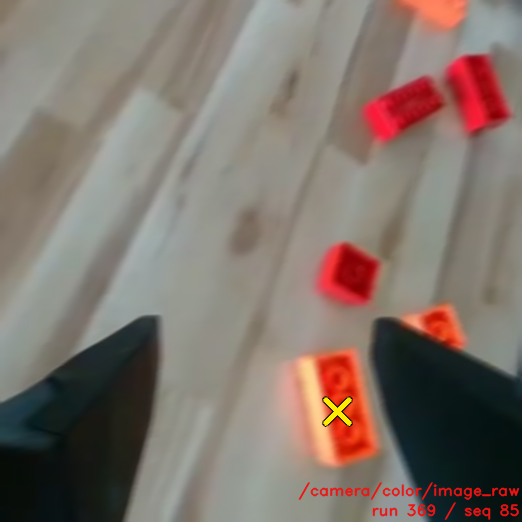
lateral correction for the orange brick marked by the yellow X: Right
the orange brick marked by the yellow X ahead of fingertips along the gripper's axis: 144 millimeters
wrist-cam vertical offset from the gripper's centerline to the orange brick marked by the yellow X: 129 millimeters down
